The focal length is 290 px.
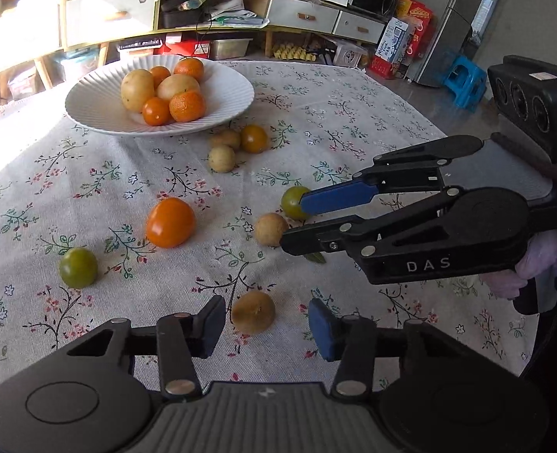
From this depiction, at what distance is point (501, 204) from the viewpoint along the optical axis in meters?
0.102

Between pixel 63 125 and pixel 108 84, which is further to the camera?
pixel 108 84

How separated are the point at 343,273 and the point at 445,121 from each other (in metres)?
1.898

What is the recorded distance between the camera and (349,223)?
0.154m

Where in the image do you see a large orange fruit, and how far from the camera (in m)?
[171, 222], 0.179 m

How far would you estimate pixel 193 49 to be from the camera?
1057mm

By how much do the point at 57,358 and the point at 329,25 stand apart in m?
1.736

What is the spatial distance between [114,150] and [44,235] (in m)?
0.107

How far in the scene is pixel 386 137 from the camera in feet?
1.265

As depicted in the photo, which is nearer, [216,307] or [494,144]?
[216,307]

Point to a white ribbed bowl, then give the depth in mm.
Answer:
(93, 115), 226 mm

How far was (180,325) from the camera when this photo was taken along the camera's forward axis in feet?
0.295

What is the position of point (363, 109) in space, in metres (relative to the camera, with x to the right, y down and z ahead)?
(0.140, -0.190, 0.431)

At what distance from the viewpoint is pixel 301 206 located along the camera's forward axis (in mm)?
203

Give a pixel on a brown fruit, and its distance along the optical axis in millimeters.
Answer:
[252, 311], 159 millimeters

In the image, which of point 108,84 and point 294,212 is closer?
point 294,212

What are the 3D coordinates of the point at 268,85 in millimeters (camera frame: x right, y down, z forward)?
(-14, -212, 398)

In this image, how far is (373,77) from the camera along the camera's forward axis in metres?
1.628

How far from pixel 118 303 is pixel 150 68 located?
305 mm

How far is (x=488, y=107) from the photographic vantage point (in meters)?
2.512
